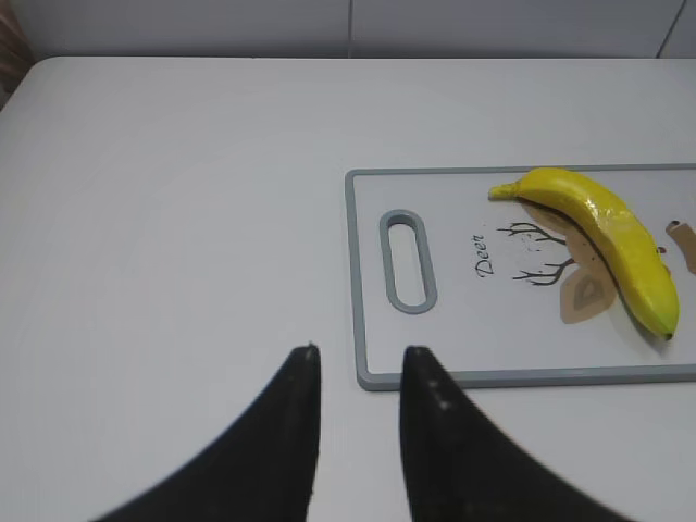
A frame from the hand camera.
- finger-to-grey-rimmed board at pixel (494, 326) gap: 31.0 centimeters.
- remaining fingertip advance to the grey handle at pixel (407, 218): 36.2 centimeters.
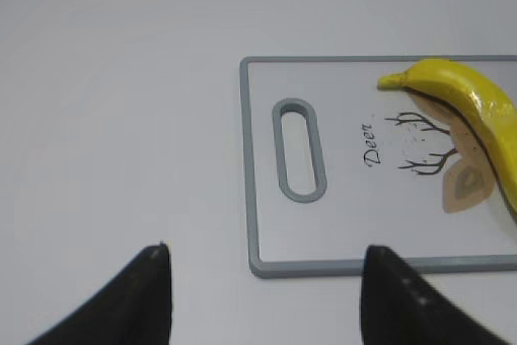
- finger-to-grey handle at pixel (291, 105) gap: 35.9 centimeters.
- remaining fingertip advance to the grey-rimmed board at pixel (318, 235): 24.1 centimeters.
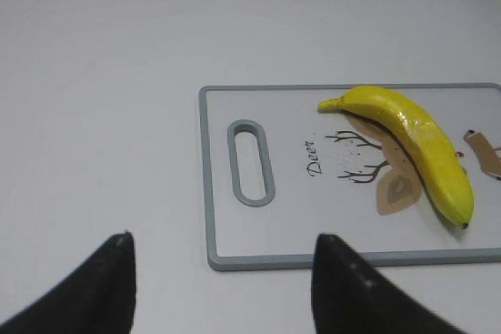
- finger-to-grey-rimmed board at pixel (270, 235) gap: 28.5 centimeters.
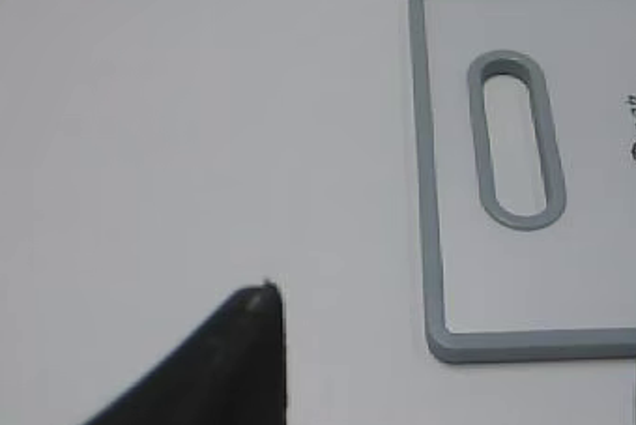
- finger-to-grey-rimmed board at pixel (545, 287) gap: 28.3 centimeters.
